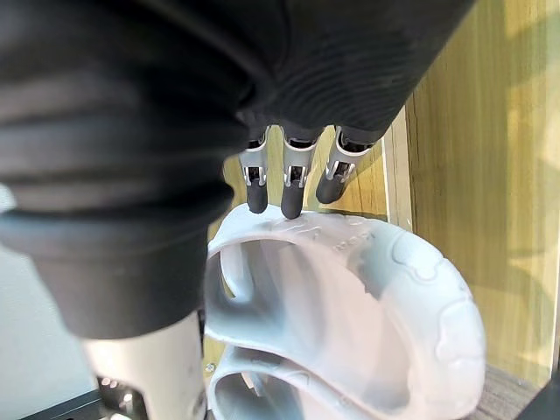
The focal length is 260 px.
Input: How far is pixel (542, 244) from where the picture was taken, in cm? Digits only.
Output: 19.1
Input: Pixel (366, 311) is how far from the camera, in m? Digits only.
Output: 0.132
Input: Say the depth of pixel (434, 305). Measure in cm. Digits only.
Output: 11.8
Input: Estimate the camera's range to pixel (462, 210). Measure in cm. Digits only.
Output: 22.5
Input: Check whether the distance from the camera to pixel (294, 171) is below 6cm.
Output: no
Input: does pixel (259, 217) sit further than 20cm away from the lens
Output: no
